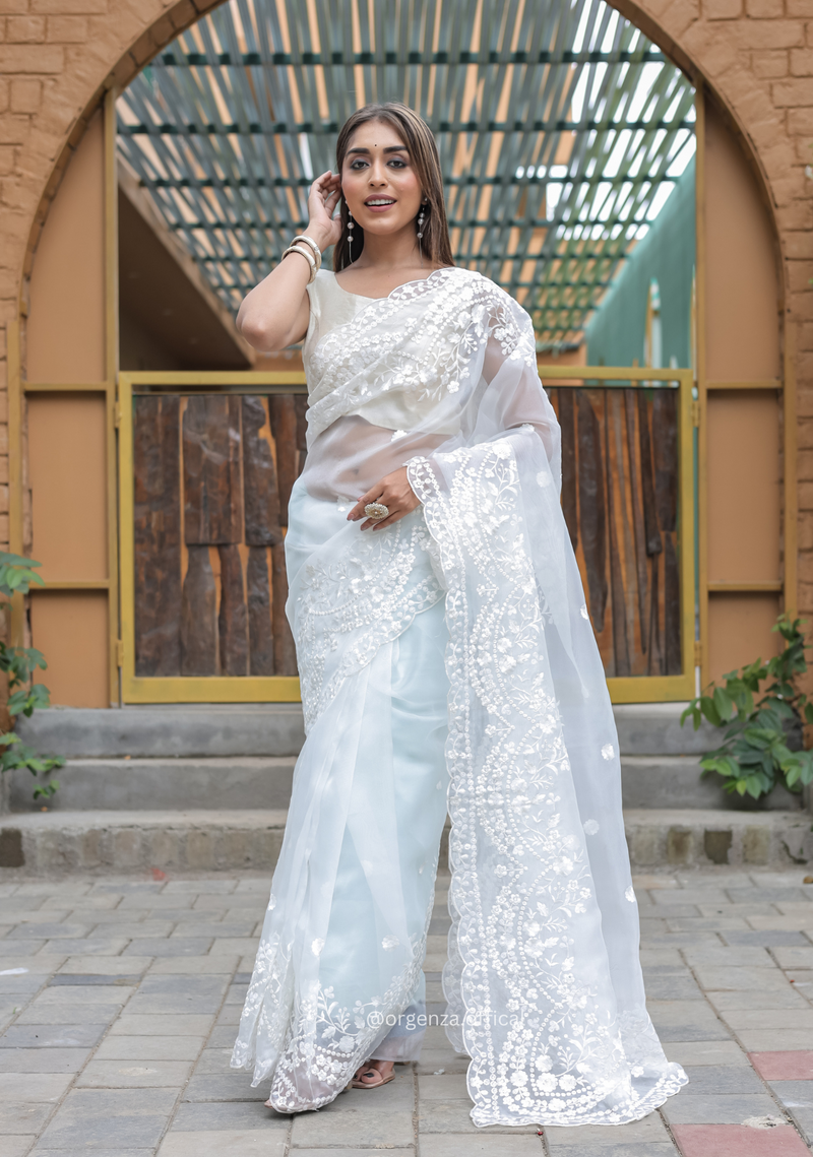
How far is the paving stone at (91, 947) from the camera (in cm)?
328.9
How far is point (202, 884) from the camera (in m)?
3.963
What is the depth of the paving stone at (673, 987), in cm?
289.5
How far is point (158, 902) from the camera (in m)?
3.771
